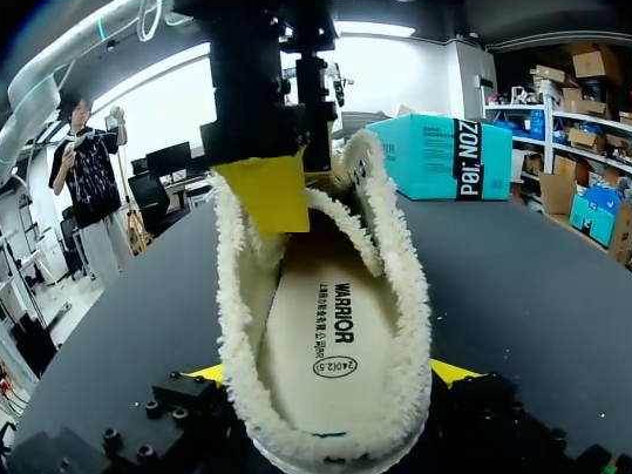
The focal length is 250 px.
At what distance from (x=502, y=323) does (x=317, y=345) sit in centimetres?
11.9

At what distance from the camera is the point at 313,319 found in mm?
111

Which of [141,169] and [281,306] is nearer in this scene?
[281,306]

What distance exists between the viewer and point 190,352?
0.13 meters

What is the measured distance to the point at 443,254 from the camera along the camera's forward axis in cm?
20.9

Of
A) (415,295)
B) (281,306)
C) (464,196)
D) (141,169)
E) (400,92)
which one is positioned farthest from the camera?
(400,92)

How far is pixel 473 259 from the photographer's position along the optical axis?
0.19 meters

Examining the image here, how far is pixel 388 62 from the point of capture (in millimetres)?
2582

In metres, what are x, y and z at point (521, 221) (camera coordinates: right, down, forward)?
(0.310, -0.037, 0.280)

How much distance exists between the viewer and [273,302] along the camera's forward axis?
0.12m

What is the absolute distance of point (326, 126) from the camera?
14.8 cm

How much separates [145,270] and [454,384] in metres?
0.33

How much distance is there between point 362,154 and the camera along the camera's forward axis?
0.382 ft

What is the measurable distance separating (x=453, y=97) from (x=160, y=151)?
3781 millimetres

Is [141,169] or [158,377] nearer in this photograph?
[158,377]

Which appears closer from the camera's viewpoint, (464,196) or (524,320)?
(524,320)

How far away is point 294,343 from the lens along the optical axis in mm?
97

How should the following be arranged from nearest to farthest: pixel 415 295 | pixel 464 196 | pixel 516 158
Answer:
pixel 415 295 < pixel 464 196 < pixel 516 158

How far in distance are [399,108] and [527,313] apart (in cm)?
330.4

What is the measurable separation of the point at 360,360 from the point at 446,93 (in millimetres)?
3808

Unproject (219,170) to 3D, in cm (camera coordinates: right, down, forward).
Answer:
(-2.8, -2.0, 6.7)

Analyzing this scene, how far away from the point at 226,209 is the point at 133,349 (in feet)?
0.44

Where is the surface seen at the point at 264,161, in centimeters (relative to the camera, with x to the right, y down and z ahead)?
(-1.4, -2.1, 6.5)
